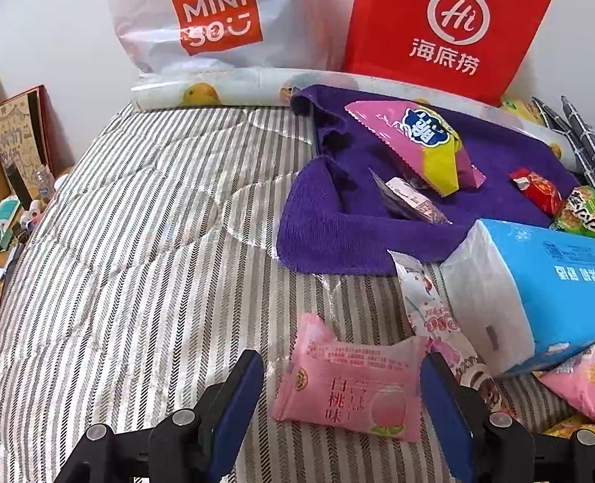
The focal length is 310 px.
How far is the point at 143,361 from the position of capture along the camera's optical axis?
147 mm

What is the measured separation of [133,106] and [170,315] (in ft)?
0.909

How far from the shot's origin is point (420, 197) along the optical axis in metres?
0.193

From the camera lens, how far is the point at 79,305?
0.162m

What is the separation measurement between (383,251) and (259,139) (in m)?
0.177

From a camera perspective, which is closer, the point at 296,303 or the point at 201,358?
the point at 201,358

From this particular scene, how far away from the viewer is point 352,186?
0.244 meters

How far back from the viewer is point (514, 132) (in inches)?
12.86

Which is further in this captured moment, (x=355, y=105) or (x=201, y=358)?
(x=355, y=105)

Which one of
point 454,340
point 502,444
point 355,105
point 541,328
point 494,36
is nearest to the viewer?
point 502,444

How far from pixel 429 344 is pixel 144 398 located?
15.1cm

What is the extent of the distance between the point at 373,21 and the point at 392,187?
25.7 centimetres

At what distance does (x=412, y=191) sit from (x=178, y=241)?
159 millimetres

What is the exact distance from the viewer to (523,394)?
0.138m

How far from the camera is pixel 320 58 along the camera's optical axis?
1.136ft

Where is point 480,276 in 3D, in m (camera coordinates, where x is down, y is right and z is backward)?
(0.018, 0.104, -0.156)

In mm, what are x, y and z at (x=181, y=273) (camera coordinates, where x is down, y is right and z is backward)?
(18, -73, -185)

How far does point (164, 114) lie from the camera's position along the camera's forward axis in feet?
1.043

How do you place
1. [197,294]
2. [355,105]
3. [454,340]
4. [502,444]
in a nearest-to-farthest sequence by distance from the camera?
[502,444]
[454,340]
[197,294]
[355,105]

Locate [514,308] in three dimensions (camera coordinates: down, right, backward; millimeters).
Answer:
(31, 105, -124)

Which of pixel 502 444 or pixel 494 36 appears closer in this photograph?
pixel 502 444

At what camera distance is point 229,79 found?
0.301 m

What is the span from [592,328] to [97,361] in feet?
0.921
